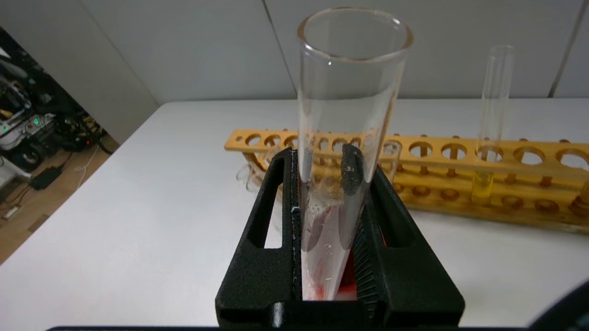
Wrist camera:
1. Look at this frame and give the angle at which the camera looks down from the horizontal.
41°.
